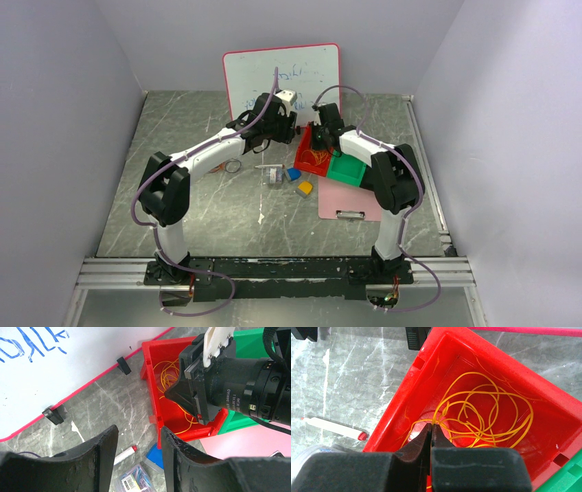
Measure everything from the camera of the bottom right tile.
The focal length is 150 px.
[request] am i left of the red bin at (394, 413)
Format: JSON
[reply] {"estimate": false}
